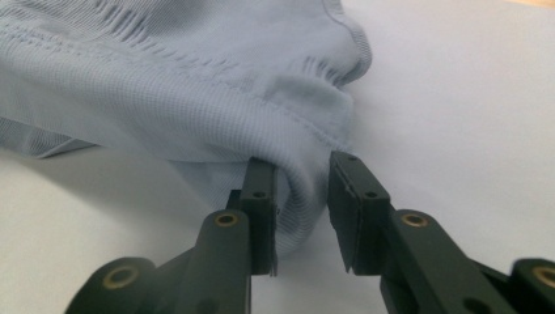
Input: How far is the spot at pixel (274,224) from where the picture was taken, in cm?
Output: Close to 7.8 cm.
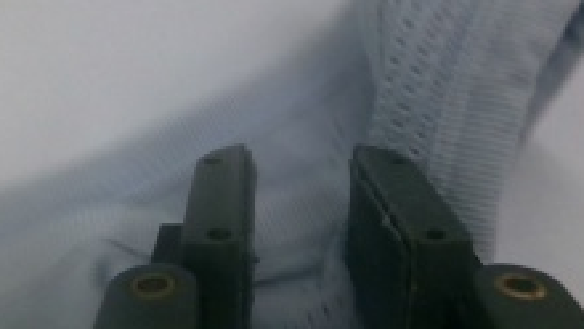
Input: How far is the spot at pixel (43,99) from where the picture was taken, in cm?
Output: Close to 12.7 cm.
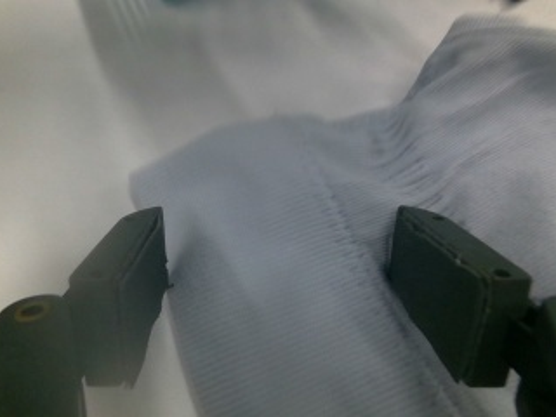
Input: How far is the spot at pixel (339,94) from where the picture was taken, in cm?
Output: Close to 15.2 cm.
